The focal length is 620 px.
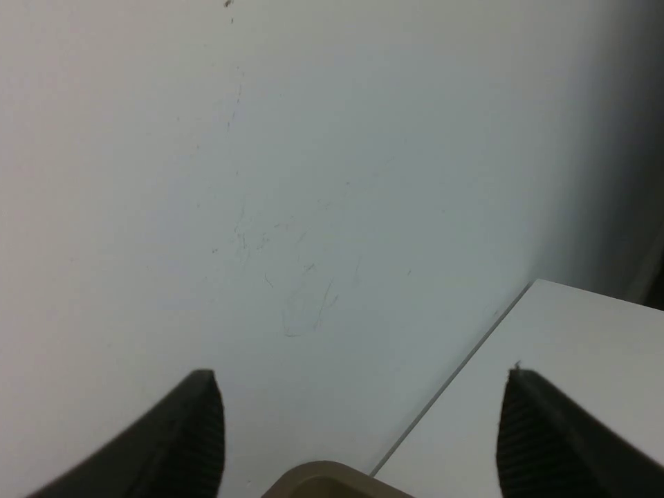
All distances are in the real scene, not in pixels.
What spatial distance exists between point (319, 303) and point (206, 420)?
1.007 ft

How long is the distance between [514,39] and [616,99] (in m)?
0.43

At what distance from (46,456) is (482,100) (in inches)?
16.90

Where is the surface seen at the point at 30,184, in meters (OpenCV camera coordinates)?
(-0.112, -0.024, 0.238)

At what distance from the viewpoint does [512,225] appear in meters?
0.69

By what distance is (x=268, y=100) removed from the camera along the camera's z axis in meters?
0.33

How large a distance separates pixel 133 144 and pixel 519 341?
55.8cm

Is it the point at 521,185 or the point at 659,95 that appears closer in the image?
the point at 521,185

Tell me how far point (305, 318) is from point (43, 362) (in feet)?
0.58

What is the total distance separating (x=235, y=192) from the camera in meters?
0.33

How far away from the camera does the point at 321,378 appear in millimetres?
439

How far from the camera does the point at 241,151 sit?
1.051 feet

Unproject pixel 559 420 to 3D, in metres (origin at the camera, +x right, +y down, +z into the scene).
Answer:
(0.034, 0.026, 0.093)

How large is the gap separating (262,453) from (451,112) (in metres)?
0.30

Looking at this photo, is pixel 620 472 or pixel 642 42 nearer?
pixel 620 472

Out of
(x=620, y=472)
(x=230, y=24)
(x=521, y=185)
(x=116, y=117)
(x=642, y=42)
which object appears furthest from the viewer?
(x=642, y=42)

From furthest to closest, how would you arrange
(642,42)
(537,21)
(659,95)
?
(659,95) → (642,42) → (537,21)

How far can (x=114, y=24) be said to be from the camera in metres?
0.25

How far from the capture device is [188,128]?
0.29 m

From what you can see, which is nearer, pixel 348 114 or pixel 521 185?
pixel 348 114

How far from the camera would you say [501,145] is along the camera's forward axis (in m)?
0.60

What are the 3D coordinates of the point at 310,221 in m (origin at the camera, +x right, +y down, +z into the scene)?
(-0.013, -0.017, 0.382)

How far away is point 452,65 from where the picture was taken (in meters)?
0.48
